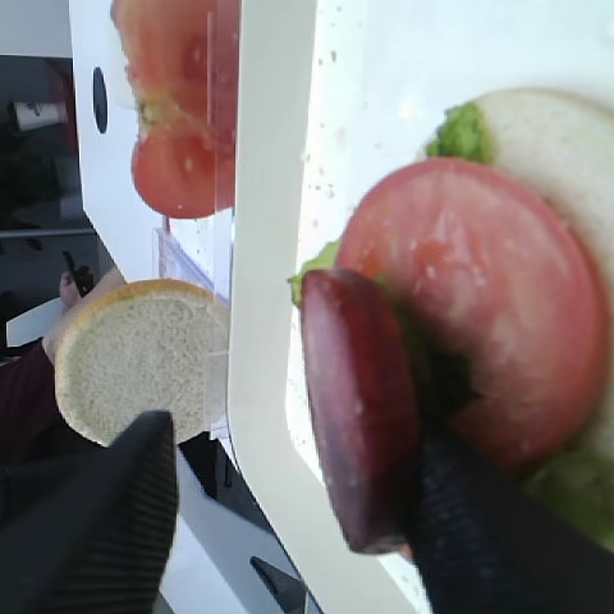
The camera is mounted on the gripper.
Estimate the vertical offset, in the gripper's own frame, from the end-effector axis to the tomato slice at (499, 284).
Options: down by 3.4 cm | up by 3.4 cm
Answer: up by 3.4 cm
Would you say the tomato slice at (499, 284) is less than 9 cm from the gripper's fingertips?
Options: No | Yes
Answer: Yes
